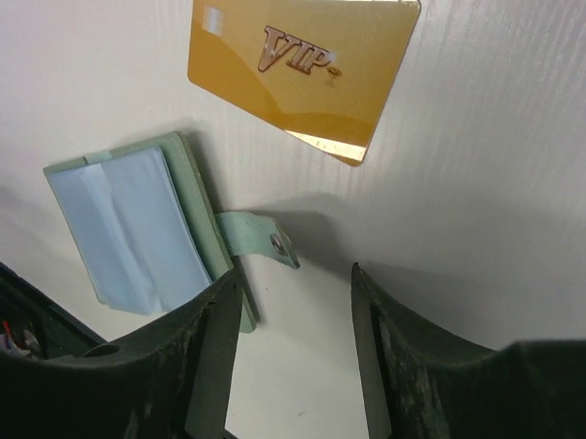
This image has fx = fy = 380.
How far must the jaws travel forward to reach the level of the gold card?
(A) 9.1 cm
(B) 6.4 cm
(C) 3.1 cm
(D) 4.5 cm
D
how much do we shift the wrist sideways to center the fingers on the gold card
Right by 0.6 cm.
